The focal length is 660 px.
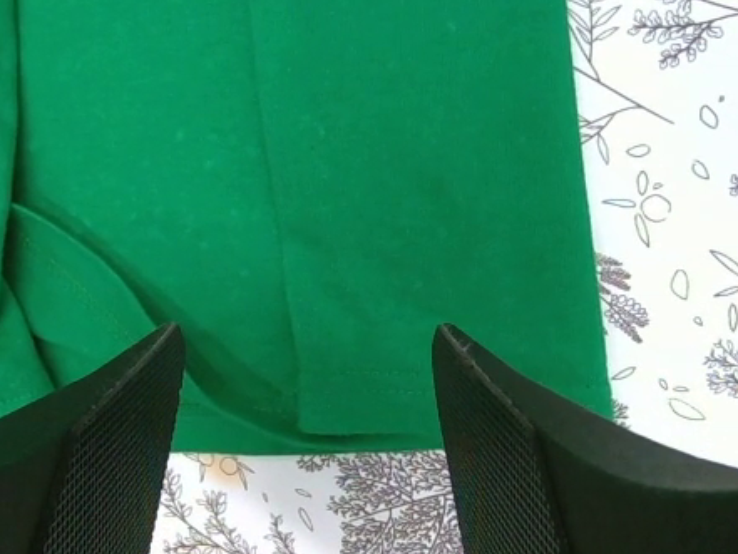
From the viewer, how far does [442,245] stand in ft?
0.679

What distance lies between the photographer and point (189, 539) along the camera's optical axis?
241 mm

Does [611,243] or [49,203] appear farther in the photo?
[49,203]

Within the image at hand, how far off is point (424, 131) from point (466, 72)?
0.021 m

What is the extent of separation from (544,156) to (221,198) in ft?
0.339

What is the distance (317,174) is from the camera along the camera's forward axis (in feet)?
0.689

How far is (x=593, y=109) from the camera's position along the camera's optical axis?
199mm

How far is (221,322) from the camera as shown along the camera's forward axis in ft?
0.735

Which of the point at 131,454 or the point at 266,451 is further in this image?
the point at 266,451

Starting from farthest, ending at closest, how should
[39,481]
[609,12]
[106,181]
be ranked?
[106,181]
[609,12]
[39,481]

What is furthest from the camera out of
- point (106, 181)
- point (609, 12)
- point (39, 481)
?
point (106, 181)

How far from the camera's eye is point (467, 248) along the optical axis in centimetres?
20.6

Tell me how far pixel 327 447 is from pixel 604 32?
6.12 inches

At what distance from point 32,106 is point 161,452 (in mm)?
155

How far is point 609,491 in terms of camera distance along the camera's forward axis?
0.063 metres

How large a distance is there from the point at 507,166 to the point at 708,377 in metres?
0.088

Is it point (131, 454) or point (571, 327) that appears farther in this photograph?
point (571, 327)

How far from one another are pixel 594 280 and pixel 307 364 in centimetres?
9.3

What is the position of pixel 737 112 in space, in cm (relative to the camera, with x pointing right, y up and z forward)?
(10.5, 4.7, 19.4)

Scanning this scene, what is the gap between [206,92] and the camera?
21.2 centimetres

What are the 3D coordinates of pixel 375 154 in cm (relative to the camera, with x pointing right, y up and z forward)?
(0.2, 3.8, 20.6)

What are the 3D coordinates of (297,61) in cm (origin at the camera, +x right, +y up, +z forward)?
(-2.3, 6.8, 20.3)

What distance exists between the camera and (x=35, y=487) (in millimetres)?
70
